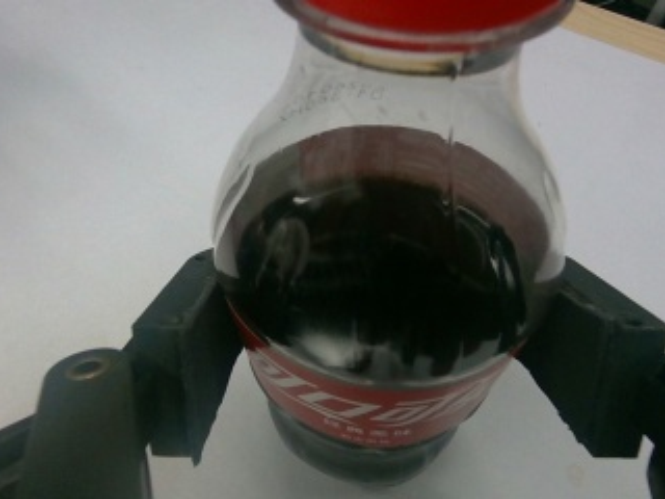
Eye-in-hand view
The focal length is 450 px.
Along the optical axis, the spot at pixel (651,171) is offset behind the spot at pixel (497,331) by 15.9 centimetres.
Comparing the spot at pixel (564,109) and the spot at pixel (578,36), the smaller distance from the camera belongs to the spot at pixel (564,109).
Between the spot at pixel (614,329) and the spot at pixel (179,46), the object deeper in the scene is the spot at pixel (179,46).
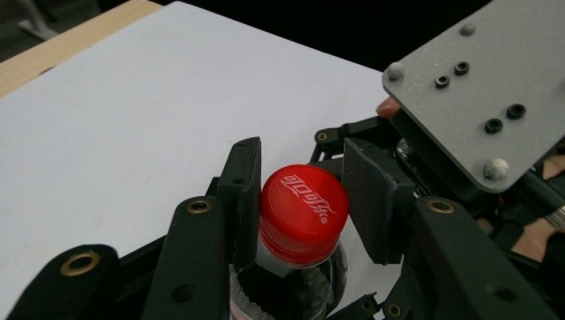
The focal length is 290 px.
Along the optical axis, the spot at pixel (317,79) is offset behind the spot at pixel (25,112) by 10.5 centimetres.
Comparing the spot at pixel (28,244) and the spot at pixel (477,35), the smaller distance from the camera belongs to the spot at pixel (477,35).
Between the spot at pixel (493,20) and the spot at pixel (52,118), the object deeper in the scene is the spot at pixel (52,118).
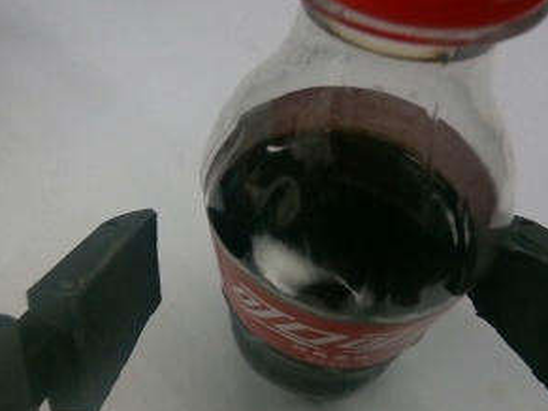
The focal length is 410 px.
Along the optical axis, the spot at pixel (358,404) is offset behind the spot at pixel (130,327) by 6.3 centimetres.
Comparing the spot at pixel (181,215) and the spot at pixel (379,293), the smaller distance from the camera belongs to the spot at pixel (379,293).
Between the spot at pixel (78,140) and the spot at pixel (0,223), the object deeper in the scene is the spot at pixel (78,140).
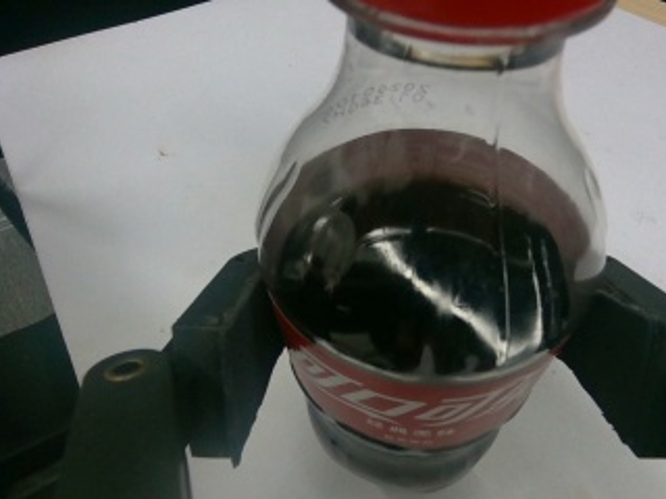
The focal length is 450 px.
Along the optical axis, the spot at pixel (11,152) is offset behind the spot at pixel (244,327) by 23.3 centimetres.
Comparing the spot at pixel (463,240) and the spot at pixel (100,329), the smaller distance from the camera belongs to the spot at pixel (463,240).
